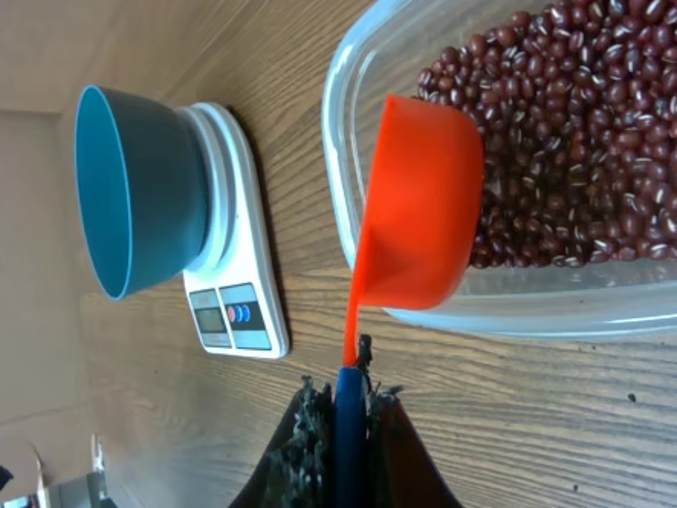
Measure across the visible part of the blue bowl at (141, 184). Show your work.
Real span ~ 13.9 cm
Opposite edges: (131, 95), (152, 285)
Apparent span = sqrt((152 - 131)**2 + (285 - 95)**2) = 191 px
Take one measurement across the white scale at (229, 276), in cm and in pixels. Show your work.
Real span ~ 21.0 cm
Opposite edges: (197, 105), (244, 356)
Apparent span = sqrt((244 - 197)**2 + (356 - 105)**2) = 255 px
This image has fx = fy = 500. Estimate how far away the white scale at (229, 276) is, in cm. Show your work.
Distance = focal length * real span / apparent span = 500 * 21.0 / 255 = 41.2 cm
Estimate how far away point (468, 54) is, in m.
0.19
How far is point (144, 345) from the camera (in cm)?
70.5
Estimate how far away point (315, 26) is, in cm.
32.2
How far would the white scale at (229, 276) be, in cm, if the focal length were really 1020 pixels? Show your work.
Distance = focal length * real span / apparent span = 1020 * 21.0 / 255 = 84.0 cm
